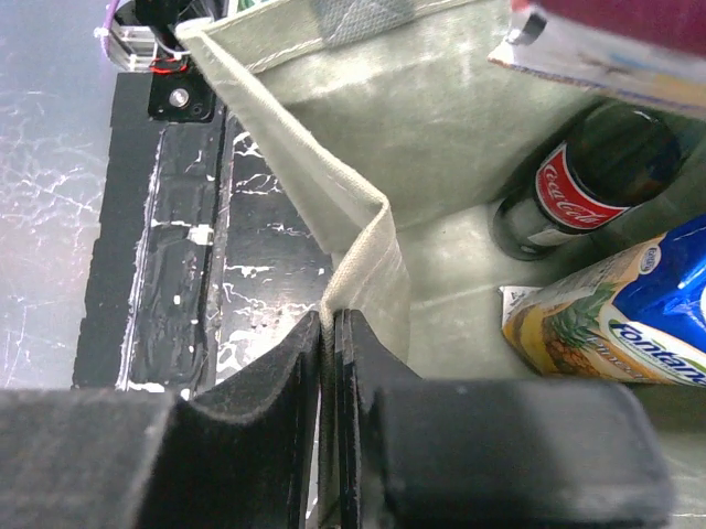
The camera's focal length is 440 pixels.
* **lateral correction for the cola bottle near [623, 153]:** right
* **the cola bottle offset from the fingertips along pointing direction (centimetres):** 11.1
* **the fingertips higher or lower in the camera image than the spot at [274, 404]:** higher
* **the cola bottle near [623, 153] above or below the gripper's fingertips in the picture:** above
